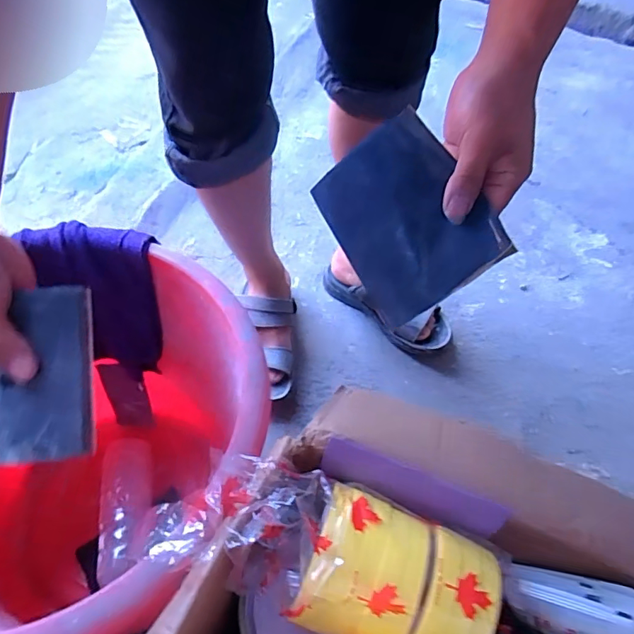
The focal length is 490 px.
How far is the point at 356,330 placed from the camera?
2.890ft

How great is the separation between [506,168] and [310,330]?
56.8 centimetres

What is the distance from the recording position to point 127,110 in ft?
4.094

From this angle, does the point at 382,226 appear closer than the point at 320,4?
Yes

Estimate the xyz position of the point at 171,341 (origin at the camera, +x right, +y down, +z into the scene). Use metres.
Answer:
(-0.170, 0.029, 0.579)

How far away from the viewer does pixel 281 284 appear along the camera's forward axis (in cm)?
81.1

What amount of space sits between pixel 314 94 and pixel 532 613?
4.035 feet

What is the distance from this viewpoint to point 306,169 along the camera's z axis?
1.119m

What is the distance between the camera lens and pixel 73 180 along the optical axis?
110.0 centimetres

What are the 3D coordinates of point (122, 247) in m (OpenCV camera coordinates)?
(-0.192, -0.069, 0.489)

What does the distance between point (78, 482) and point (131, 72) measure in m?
1.152

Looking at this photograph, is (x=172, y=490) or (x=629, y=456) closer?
(x=172, y=490)

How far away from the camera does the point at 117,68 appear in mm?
1418

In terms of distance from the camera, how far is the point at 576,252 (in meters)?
1.017

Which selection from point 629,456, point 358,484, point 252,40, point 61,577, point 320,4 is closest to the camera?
point 358,484

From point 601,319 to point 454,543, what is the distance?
28.95 inches

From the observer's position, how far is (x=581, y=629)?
0.353 meters

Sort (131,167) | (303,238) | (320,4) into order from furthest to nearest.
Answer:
(131,167) → (303,238) → (320,4)

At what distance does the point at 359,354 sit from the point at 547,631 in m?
0.509

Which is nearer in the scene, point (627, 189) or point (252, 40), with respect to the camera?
point (252, 40)

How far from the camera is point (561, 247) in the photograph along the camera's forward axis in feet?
3.368

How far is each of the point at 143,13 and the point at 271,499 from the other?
455 millimetres

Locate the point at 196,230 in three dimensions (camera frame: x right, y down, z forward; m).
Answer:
(-0.245, -0.176, 1.004)
